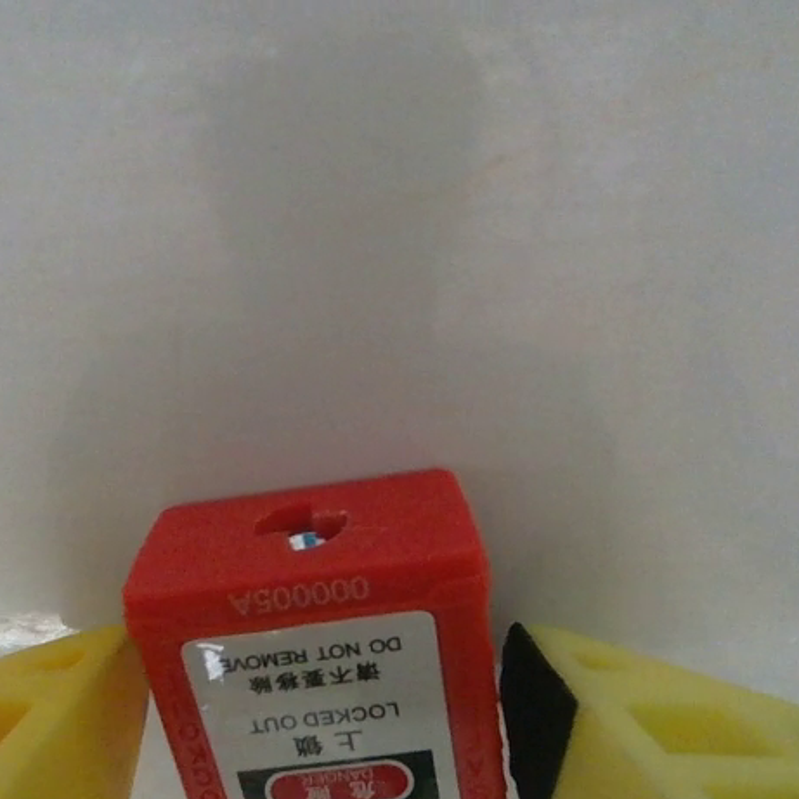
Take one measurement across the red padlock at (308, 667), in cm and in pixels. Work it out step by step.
Physical size ≈ 3.7 cm
Opposite edges: (150, 684), (491, 648)
Apparent size = √((491 - 150)² + (684 - 648)²) = 343 px
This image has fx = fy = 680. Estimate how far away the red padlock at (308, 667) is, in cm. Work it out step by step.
Distance from the camera = focal length · physical size / apparent size = 680 · 3.7 / 343 = 7.3 cm
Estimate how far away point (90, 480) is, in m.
0.089
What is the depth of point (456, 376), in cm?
8.3
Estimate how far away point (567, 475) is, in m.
0.087
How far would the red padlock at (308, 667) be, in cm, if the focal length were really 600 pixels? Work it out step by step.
Distance from the camera = focal length · physical size / apparent size = 600 · 3.7 / 343 = 6.5 cm
